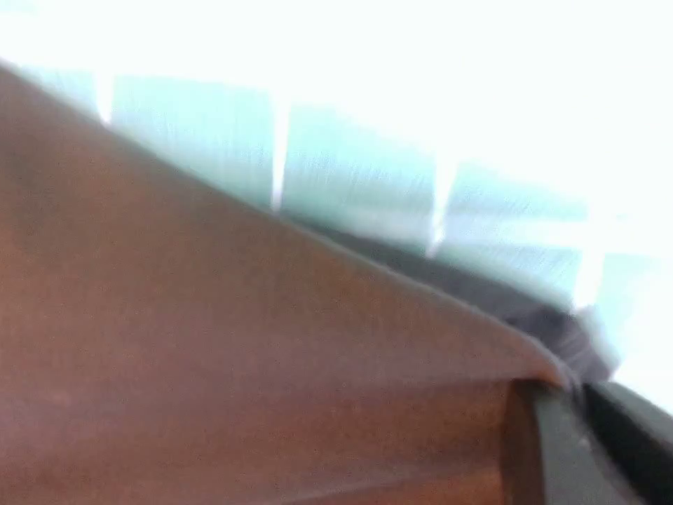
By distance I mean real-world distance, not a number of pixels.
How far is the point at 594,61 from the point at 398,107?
57mm

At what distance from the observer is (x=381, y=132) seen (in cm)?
18.2

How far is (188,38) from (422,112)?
0.221 ft

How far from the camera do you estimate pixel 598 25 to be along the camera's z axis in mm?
180

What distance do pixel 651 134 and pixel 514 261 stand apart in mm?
53

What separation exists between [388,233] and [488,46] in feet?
0.20

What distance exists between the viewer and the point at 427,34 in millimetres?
177

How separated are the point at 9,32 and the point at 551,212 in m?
0.16

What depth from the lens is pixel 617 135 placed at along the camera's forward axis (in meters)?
0.19

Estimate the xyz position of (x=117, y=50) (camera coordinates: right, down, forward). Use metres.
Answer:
(-0.059, -0.055, 0.174)

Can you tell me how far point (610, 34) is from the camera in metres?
0.18

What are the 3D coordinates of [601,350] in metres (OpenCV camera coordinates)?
(0.083, 0.031, 0.199)

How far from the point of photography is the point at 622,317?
19.8 centimetres

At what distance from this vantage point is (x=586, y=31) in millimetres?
181

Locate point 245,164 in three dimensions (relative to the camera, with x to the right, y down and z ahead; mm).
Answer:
(-26, -25, 182)

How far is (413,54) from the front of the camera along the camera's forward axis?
7.02 inches

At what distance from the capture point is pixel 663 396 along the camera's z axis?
0.673ft

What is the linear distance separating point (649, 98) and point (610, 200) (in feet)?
0.10
